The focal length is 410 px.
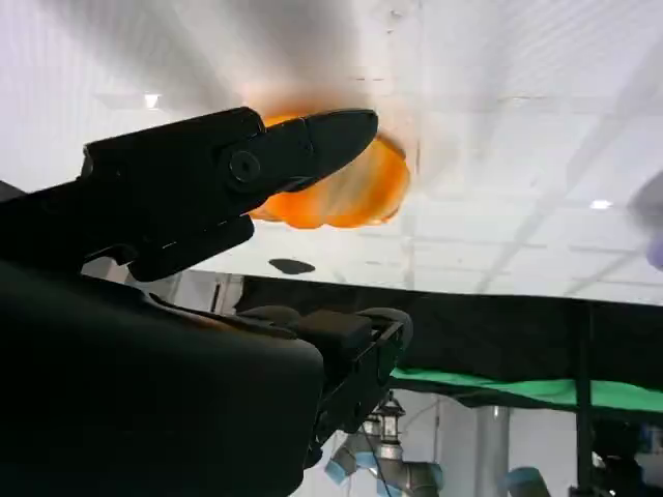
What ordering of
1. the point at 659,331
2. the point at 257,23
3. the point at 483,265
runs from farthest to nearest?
the point at 659,331
the point at 483,265
the point at 257,23

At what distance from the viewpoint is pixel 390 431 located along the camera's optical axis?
1.356 m

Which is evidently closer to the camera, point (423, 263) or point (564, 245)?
point (564, 245)

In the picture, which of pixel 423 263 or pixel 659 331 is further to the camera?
pixel 659 331

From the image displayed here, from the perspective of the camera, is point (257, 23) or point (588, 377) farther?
point (588, 377)

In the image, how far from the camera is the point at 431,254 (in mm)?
402

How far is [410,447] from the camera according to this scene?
5.822 ft

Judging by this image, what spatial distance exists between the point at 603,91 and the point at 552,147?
0.143 feet

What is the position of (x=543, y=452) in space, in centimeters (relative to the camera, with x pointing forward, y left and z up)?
(157.9, -83.3, -78.9)

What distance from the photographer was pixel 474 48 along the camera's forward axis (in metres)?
0.147

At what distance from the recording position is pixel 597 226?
11.08 inches

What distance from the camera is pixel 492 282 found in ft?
1.527

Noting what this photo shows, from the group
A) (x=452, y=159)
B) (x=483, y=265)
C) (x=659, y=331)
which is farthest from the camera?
(x=659, y=331)

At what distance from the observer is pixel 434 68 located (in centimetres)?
16.0

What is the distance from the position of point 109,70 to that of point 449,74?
0.520 ft

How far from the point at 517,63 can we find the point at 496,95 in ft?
0.066

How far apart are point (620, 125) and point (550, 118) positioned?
1.20 inches

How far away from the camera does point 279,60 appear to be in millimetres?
169

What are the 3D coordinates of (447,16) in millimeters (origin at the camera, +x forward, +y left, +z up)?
(134, -39, 79)

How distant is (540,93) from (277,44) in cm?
10.8

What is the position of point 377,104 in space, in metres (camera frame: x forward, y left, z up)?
(0.188, -0.021, 0.069)

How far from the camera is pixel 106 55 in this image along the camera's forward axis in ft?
0.602

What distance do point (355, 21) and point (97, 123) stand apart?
0.604 ft
